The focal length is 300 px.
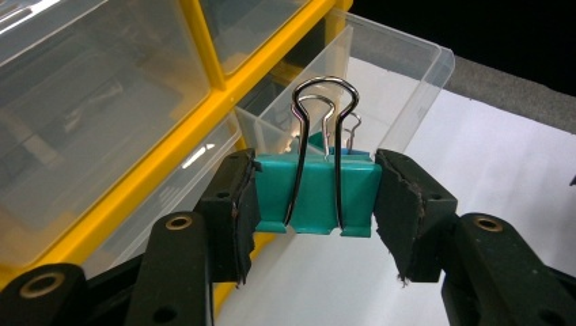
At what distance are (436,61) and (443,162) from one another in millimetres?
219

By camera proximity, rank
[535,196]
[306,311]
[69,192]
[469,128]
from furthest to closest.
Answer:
[469,128] > [535,196] > [306,311] > [69,192]

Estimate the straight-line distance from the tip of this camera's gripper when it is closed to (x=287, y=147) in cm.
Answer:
6.2

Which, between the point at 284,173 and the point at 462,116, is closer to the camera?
the point at 284,173

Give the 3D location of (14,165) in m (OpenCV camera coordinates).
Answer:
(-0.094, 0.001, 0.100)

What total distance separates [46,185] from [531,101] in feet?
4.720

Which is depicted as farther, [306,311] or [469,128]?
[469,128]

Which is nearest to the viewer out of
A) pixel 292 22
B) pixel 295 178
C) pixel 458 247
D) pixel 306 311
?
pixel 458 247

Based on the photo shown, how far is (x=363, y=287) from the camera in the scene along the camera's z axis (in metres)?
0.301

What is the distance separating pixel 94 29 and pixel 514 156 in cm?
44.1

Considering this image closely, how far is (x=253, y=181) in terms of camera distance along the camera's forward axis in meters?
0.089

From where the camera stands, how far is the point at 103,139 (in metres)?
0.122

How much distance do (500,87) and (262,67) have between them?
131.1cm

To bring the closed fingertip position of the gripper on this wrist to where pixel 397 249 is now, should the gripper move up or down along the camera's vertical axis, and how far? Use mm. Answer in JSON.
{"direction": "down", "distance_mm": 17}

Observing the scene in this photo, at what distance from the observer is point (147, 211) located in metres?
0.149

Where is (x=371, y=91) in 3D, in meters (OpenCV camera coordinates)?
(0.125, -0.107, 0.441)

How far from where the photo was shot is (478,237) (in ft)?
0.208

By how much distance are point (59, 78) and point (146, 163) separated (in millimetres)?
51

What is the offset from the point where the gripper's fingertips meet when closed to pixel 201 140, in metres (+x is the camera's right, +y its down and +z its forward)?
(-0.056, -0.020, 0.046)

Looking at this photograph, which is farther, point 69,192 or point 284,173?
point 69,192

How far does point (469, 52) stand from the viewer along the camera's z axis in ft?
3.817

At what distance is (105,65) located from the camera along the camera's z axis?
0.363ft

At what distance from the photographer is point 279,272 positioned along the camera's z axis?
12.35 inches

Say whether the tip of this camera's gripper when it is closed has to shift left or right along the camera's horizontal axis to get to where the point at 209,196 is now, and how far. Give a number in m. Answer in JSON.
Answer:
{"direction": "left", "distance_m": 0.030}

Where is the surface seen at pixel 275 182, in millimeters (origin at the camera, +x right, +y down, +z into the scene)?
(-4, 6, 94)

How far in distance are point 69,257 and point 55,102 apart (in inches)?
2.50

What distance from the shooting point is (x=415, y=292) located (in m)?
0.295
